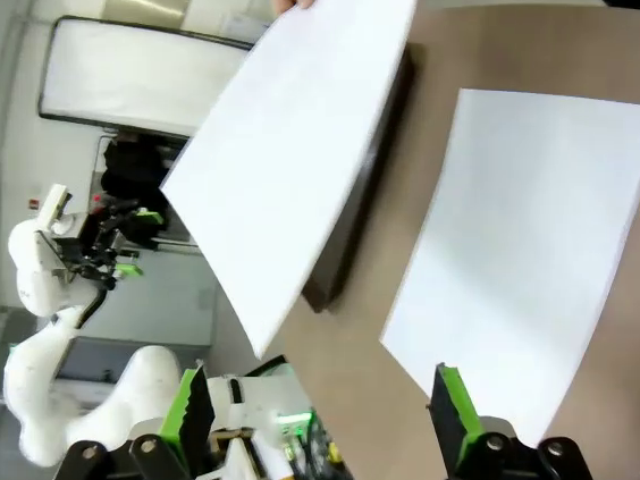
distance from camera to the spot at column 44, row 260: 0.55 meters
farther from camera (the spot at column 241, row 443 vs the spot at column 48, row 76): the spot at column 48, row 76
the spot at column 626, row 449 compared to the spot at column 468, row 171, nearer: the spot at column 626, row 449
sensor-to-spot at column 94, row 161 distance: 3.69 meters
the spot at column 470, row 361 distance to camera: 0.35 meters
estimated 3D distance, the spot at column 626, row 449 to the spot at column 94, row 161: 4.40 meters
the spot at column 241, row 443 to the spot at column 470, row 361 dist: 1.01 meters
